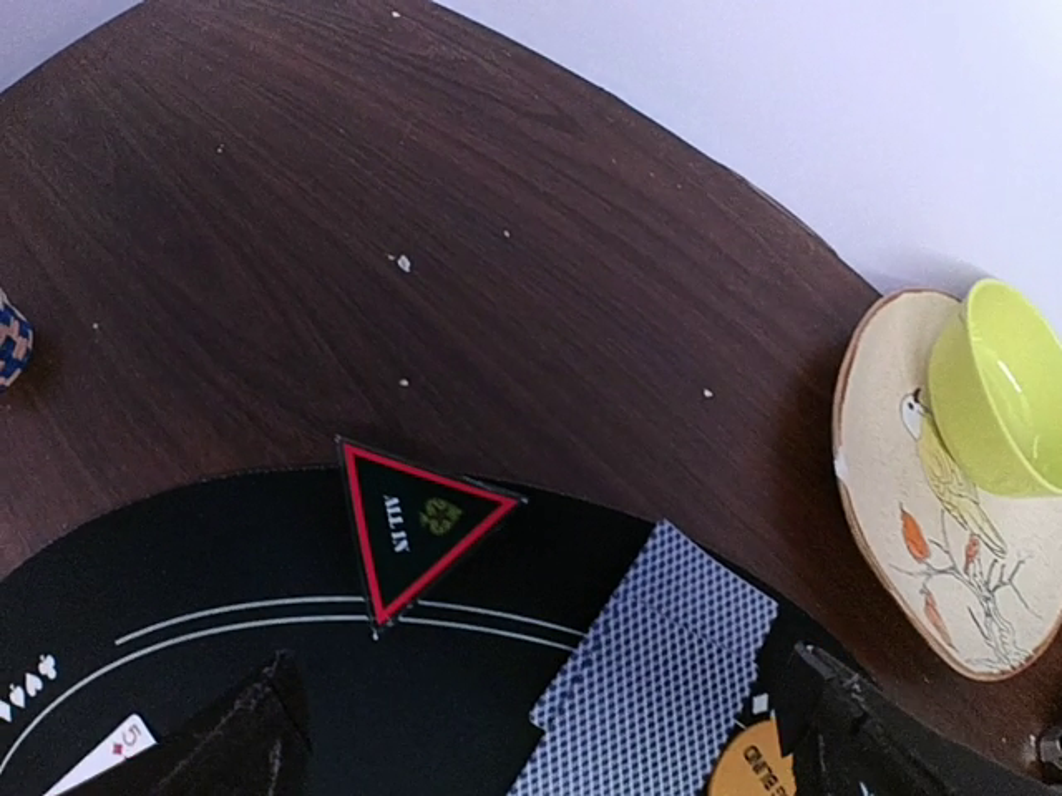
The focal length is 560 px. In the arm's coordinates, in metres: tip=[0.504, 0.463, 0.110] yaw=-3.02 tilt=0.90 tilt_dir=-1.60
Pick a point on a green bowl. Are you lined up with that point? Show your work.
Green bowl: pixel (998, 352)
Going straight down, the gripper lands at: (501, 678)
Gap right in the picture: about 0.258 m
Gap up in the picture: about 0.130 m
Picture right, in the arm's axes = (cos(yaw), sin(yaw)) = (cos(-3.02), sin(-3.02)) = (-0.993, -0.121)
Picture up, in the arm's axes = (-sin(yaw), cos(yaw)) = (0.121, -0.993)
Move = gap right * picture right + gap up * picture up = 0.258 * (-0.993, -0.121) + 0.130 * (0.121, -0.993) = (-0.240, -0.160) m
Target = tip + move = (0.504, 0.463) + (-0.240, -0.160) = (0.264, 0.303) m
Distance to move = sqrt((-0.240)^2 + (-0.160)^2) = 0.288 m
Lined up (within 0.02 m)? 0.288 >= 0.02, so no
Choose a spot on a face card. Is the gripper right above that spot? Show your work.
Face card: pixel (130, 738)
Going straight down, the gripper lands at: (501, 678)
Gap right in the picture: about -0.131 m
Gap up in the picture: about -0.037 m
Picture right, in the arm's axes = (cos(yaw), sin(yaw)) = (cos(-3.02), sin(-3.02)) = (-0.993, -0.121)
Picture up, in the arm's axes = (-sin(yaw), cos(yaw)) = (0.121, -0.993)
Move = gap right * picture right + gap up * picture up = -0.131 * (-0.993, -0.121) + (-0.037) * (0.121, -0.993) = (0.126, 0.053) m
Target = tip + move = (0.504, 0.463) + (0.126, 0.053) = (0.630, 0.516) m
Distance to move = sqrt(0.126^2 + 0.053^2) = 0.137 m
Lined up (within 0.02 m)? 0.137 >= 0.02, so no
